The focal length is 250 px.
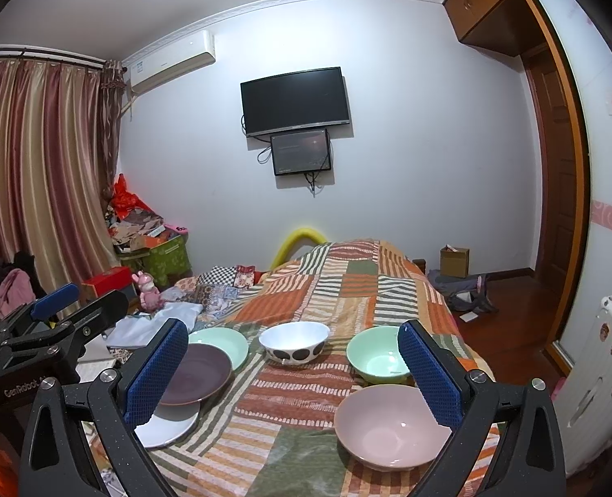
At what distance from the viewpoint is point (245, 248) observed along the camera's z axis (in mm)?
1946

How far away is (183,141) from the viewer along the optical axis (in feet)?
5.737

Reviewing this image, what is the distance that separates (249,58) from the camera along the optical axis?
150.3cm

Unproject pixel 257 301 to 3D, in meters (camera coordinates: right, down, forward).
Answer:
(-0.147, 0.160, 0.746)

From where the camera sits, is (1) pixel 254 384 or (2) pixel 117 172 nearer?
(1) pixel 254 384

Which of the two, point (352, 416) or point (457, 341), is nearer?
point (352, 416)

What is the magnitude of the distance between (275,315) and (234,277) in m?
0.688

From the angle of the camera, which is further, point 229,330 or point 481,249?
point 481,249

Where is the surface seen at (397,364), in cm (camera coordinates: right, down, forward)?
(17.6, 21.8, 41.9)

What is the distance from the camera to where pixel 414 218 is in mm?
1722

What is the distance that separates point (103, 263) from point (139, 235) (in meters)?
0.405

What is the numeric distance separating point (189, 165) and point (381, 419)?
6.727 feet

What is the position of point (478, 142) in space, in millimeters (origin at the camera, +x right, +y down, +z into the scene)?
(1337, -809, 1477)

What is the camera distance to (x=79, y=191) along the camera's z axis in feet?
4.224

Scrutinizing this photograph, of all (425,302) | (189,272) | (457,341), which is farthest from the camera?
(189,272)

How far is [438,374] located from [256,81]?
1.922 metres

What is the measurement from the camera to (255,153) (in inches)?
68.01

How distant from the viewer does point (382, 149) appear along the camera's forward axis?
1613 mm

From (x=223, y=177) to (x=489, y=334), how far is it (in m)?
2.150

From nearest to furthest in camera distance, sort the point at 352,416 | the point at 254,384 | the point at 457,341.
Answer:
1. the point at 352,416
2. the point at 254,384
3. the point at 457,341

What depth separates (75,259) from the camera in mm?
1237

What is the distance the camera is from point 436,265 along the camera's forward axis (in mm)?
1800

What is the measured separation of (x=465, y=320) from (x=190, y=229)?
2190 millimetres
